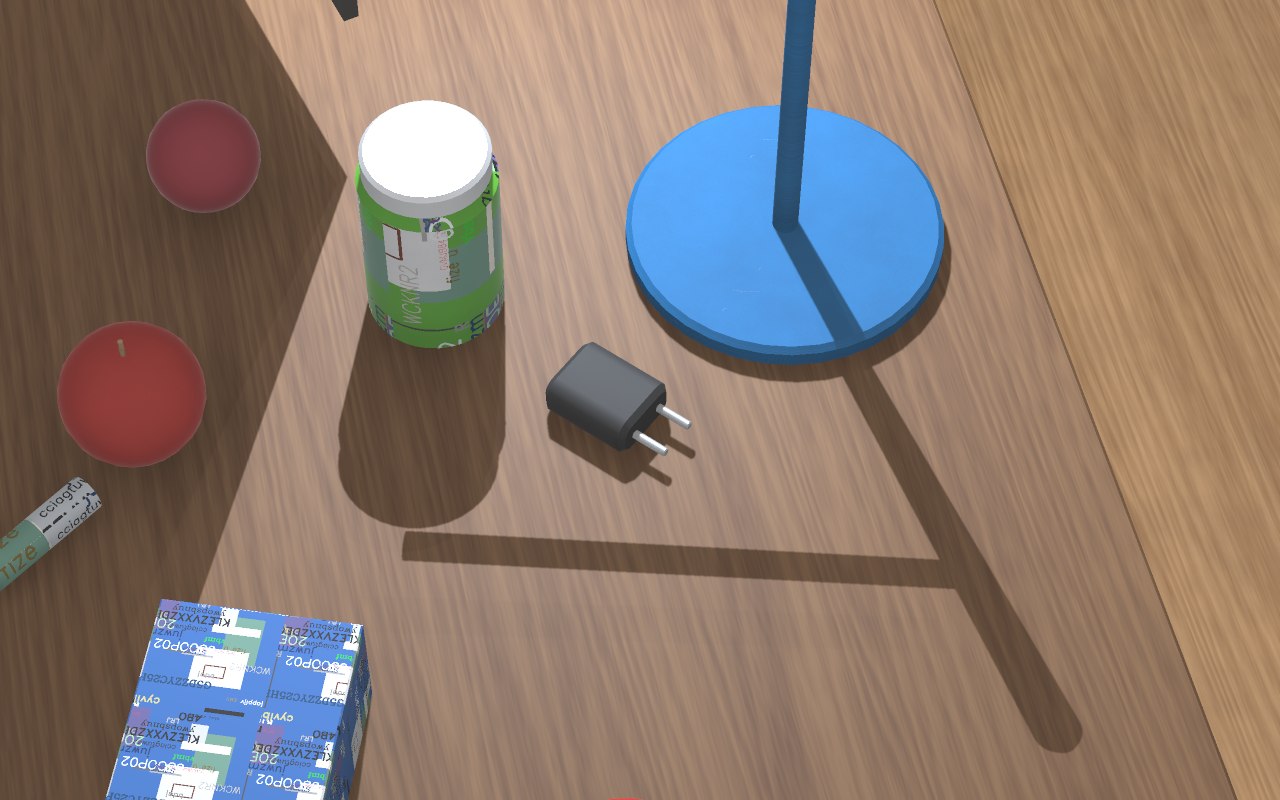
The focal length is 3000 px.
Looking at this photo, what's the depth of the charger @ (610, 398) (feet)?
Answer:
4.7 ft
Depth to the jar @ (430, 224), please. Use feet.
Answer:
4.5 ft
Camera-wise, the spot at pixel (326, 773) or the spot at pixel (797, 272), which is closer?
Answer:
The spot at pixel (326, 773)
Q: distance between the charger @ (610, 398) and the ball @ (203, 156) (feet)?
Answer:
0.8 ft
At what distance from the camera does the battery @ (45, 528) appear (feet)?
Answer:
4.5 ft
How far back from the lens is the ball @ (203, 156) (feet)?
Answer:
4.8 ft
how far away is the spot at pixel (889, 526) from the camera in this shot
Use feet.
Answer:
4.6 ft
